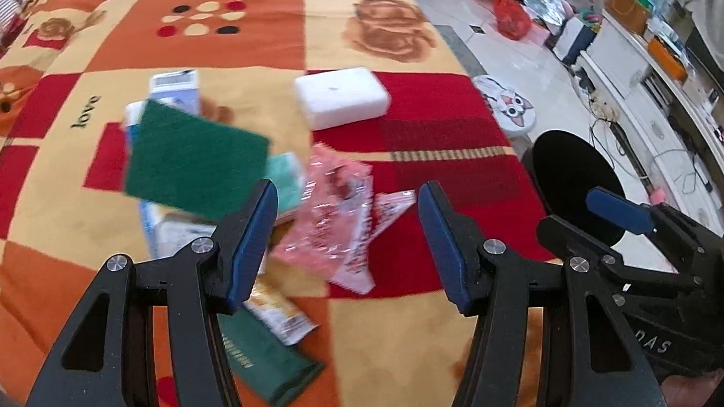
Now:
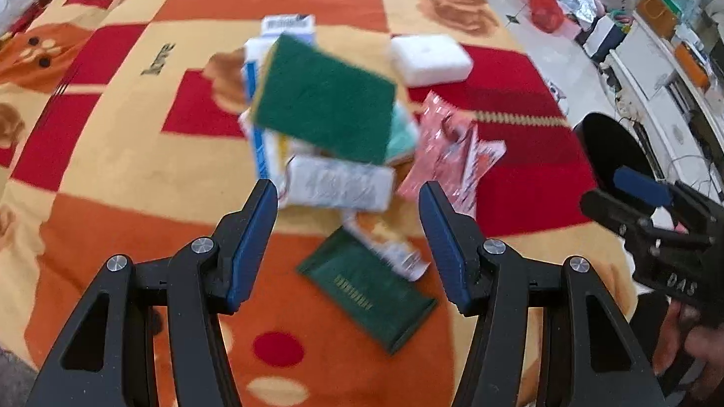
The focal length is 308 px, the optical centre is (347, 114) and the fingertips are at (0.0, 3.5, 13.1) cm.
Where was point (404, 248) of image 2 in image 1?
[281, 311]
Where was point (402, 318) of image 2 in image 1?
[283, 379]
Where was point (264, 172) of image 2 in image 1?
[152, 231]
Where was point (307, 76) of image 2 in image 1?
[170, 141]
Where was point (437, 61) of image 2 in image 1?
[345, 101]
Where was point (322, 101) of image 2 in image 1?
[186, 166]
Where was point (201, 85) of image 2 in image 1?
[117, 138]
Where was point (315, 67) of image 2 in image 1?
[178, 131]
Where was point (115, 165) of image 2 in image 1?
[48, 216]
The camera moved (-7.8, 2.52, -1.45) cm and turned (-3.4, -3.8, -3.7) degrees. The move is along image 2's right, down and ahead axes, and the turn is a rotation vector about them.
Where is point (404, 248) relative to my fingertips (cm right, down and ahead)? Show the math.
Match in image 1: (281, 311)
Lens distortion: too large to triangulate
Depth ~ 19.3 cm
Right of the camera ~ 3.9 cm
Down from the camera ~ 9.1 cm
From the fingertips = (right, down, depth) - fingertips = (3.9, 9.1, 19.3) - (0.0, 3.5, 13.1) = (3.9, 5.6, 6.2) cm
If I closed now, would that point be between the fingertips? no
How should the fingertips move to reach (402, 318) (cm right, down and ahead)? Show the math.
Match in image 1: (283, 379)
Lens distortion: too large to triangulate
Depth ~ 16.5 cm
Right of the camera ~ 3.6 cm
Down from the camera ~ 13.3 cm
From the fingertips = (right, down, depth) - fingertips = (3.6, 13.3, 16.5) - (0.0, 3.5, 13.1) = (3.6, 9.8, 3.4) cm
If I closed now, would that point be between the fingertips? no
